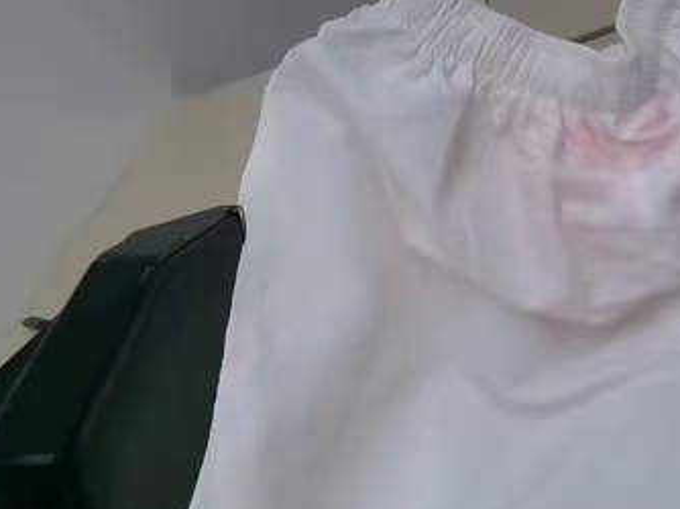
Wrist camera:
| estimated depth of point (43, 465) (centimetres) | 6 |
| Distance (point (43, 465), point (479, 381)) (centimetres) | 28 |
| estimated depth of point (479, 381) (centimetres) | 33 |
